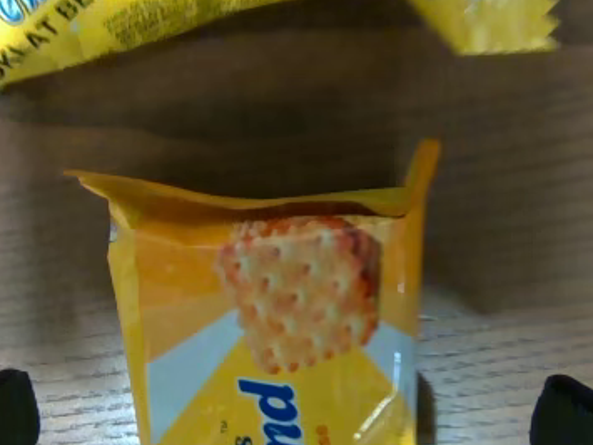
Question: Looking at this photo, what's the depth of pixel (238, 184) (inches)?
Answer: 4.3 in, roughly.

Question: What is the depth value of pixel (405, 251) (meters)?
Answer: 0.088 m or so.

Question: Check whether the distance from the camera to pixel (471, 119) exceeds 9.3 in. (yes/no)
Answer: No

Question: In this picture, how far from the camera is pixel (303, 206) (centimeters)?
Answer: Approximately 8.8 cm.

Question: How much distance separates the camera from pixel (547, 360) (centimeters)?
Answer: 11.8 cm or so.

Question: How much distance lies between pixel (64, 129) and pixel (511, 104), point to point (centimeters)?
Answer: Straight line: 8.9 cm.

